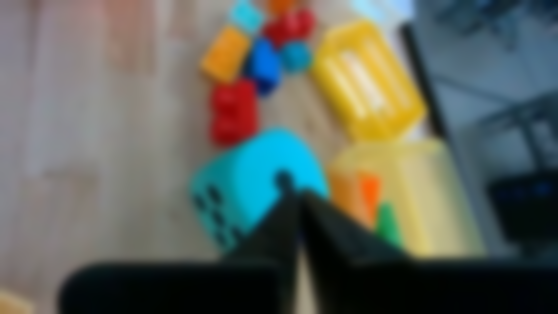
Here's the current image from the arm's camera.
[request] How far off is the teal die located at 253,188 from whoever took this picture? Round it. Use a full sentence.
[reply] The range from the camera to the teal die located at 253,188 is 19 centimetres.
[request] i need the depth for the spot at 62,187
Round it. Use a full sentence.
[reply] As far as I can tell, the spot at 62,187 is 20 centimetres from the camera.
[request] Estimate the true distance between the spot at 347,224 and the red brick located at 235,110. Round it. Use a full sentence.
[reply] The spot at 347,224 and the red brick located at 235,110 are 21 centimetres apart.
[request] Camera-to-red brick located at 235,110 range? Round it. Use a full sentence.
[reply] Along the camera's viewing axis, the red brick located at 235,110 is 27 centimetres out.
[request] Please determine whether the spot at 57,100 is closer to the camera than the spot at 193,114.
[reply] Yes
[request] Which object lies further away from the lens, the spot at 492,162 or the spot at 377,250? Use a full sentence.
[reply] Checking the spot at 492,162 against the spot at 377,250, the farther from the camera turns out to be the spot at 492,162.
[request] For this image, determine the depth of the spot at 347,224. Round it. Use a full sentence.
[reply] The estimated depth of the spot at 347,224 from the camera is 8 centimetres.
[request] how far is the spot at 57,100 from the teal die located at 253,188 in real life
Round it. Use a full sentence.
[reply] The actual distance between the teal die located at 253,188 and the spot at 57,100 is close to 17 centimetres.
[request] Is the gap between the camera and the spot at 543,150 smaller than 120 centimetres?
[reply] No
